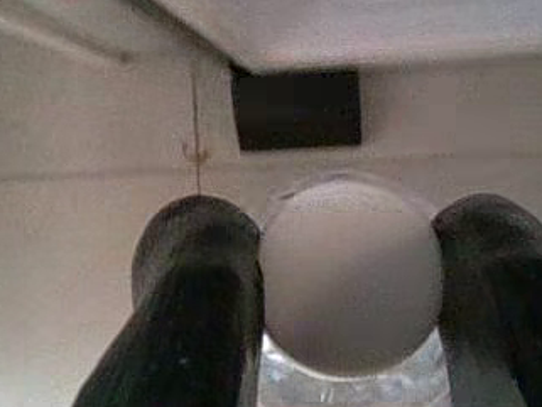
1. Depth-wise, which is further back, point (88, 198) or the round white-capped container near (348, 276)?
point (88, 198)
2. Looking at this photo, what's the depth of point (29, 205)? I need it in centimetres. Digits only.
70.3
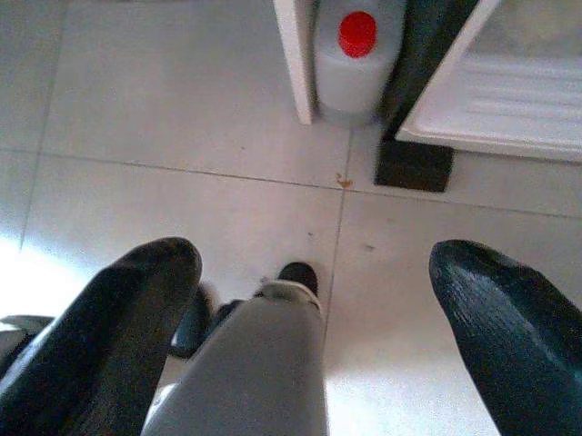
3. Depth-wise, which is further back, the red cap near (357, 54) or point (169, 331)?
red cap near (357, 54)
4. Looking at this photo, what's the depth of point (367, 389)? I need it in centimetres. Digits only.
58.8
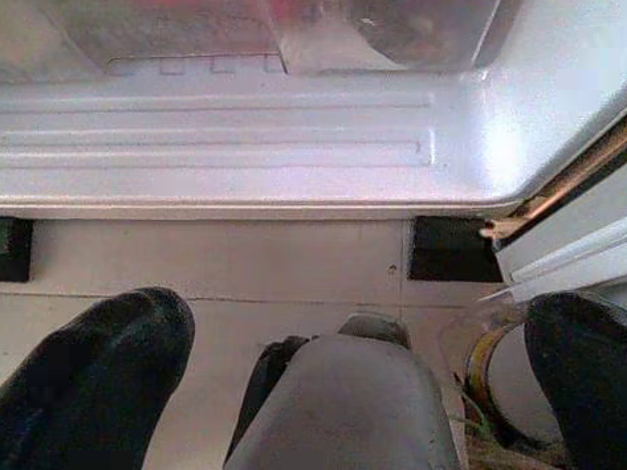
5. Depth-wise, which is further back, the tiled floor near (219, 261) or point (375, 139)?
tiled floor near (219, 261)
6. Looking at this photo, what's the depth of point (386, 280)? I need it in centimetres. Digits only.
55.2
